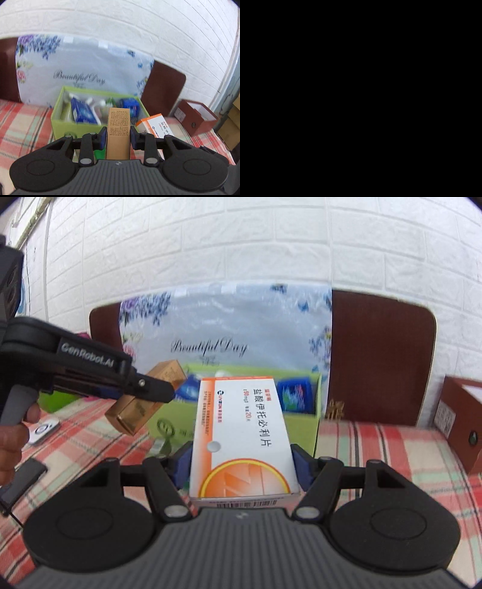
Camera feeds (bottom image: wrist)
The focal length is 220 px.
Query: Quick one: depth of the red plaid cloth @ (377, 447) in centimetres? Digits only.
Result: 30.9
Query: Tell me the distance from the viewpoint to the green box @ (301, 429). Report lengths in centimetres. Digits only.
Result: 26.3
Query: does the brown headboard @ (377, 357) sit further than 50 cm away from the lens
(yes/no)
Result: No.
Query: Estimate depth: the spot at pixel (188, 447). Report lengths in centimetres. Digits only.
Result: 12.6
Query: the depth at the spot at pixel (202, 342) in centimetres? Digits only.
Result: 43.8
